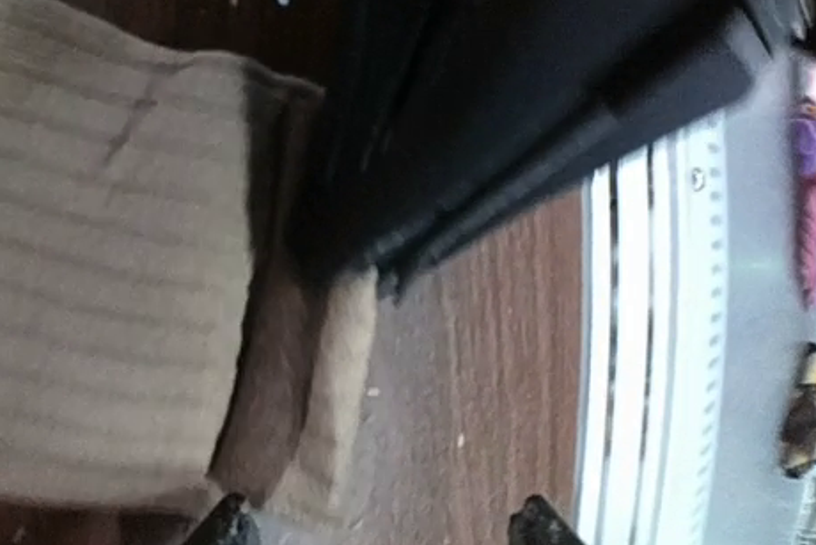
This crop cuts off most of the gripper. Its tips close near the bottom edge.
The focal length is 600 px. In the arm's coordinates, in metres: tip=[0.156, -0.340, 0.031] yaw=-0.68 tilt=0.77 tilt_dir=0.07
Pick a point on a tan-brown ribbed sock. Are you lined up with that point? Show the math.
Tan-brown ribbed sock: pixel (41, 197)
Where the gripper would land if lowered vertically: (340, 499)
Offset right in the image ≈ -0.052 m
Offset up in the image ≈ 0.055 m
Image right, in the arm's axes = (cos(yaw), sin(yaw)) = (cos(-0.68), sin(-0.68)) = (0.778, -0.629)
Image up, in the arm's axes = (-sin(yaw), cos(yaw)) = (0.629, 0.778)
Move = offset right × image right + offset up × image up = -0.052 × (0.778, -0.629) + 0.055 × (0.629, 0.778) = (-0.006, 0.075) m
Goal = tip + move = (0.156, -0.340) + (-0.006, 0.075) = (0.150, -0.265) m
Distance to move = √((-0.006)² + 0.075²) = 0.075 m
Lined up (within 0.02 m)? 0.075 ≥ 0.02, so no
